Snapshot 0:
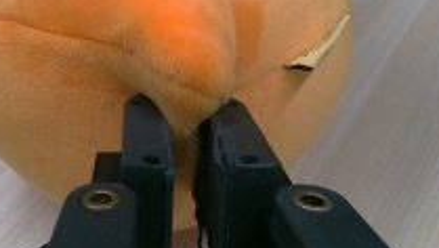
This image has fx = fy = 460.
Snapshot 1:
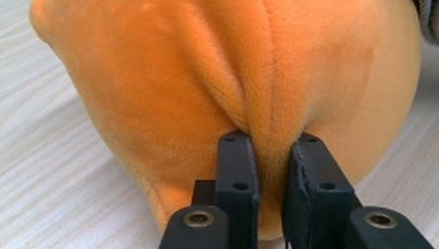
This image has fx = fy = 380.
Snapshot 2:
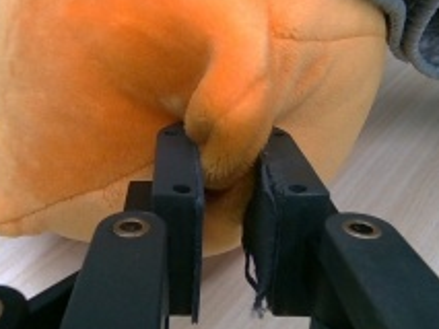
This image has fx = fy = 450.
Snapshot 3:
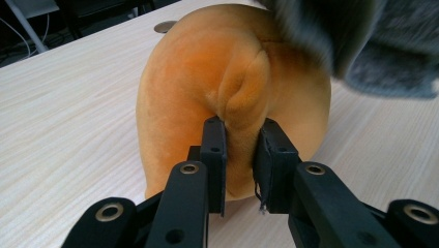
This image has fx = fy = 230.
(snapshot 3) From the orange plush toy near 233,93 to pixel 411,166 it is 18.3 centimeters.
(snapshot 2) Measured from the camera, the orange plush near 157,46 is 11.1 centimeters away.
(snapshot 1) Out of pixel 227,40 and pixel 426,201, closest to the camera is pixel 227,40.
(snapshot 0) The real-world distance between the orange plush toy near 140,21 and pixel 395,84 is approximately 17.3 centimeters.
